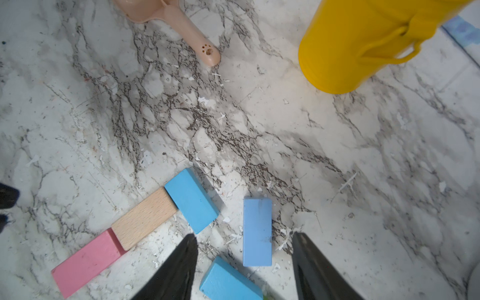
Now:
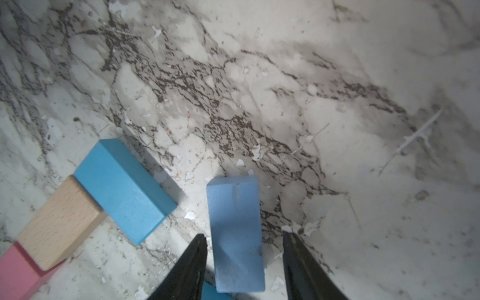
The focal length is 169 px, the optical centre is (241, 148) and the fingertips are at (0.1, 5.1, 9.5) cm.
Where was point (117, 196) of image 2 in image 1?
[189, 201]
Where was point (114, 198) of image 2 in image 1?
[187, 203]
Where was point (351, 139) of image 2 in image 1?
[317, 182]
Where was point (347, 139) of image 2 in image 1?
[315, 182]
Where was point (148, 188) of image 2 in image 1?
[208, 199]
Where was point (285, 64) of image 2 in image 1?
[286, 142]
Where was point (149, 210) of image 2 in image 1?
[208, 212]
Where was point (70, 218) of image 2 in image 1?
[155, 213]
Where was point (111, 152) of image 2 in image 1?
[191, 175]
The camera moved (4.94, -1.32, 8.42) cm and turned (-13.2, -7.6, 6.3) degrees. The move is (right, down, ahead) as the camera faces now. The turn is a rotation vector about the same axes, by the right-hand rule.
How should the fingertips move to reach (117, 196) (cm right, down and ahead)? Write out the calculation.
Same point in image 1: (189, 201)
Lens distortion: small
Corrected for the turn = (189, 201) rotated by (13.2, 7.6, -6.3) degrees = (218, 163)
Disparity in x = 218 - 117 = 101 px
Pixels from centre = 218 - 241 = -23 px
Depth = (focal length * move right - pixels from centre * move ahead) / disparity = (169 * 4.94 - (-23) * 8.42) / 101 = (834.86 - (-193.66)) / 101 = 1028.52 / 101 = 10.2 cm
Right of the camera ~ -7.5 cm
Down from the camera ~ 2.7 cm
From the fingertips = (right, down, depth) - fingertips = (-7.5, 2.7, 10.2) - (0.1, 5.1, 9.5) = (-7.6, -2.4, 0.7) cm
Between the fingers? no
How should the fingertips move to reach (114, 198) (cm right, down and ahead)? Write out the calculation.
Same point in image 1: (187, 203)
Lens distortion: small
Corrected for the turn = (187, 203) rotated by (13.2, 7.6, -6.3) degrees = (217, 165)
Disparity in x = 217 - 114 = 103 px
Pixels from centre = 217 - 241 = -24 px
Depth = (focal length * move right - pixels from centre * move ahead) / disparity = (169 * 4.94 - (-24) * 8.42) / 103 = (834.86 - (-202.08)) / 103 = 1036.94 / 103 = 10.1 cm
Right of the camera ~ -7.6 cm
Down from the camera ~ 2.8 cm
From the fingertips = (right, down, depth) - fingertips = (-7.6, 2.8, 10.1) - (0.1, 5.1, 9.5) = (-7.7, -2.3, 0.6) cm
Between the fingers? no
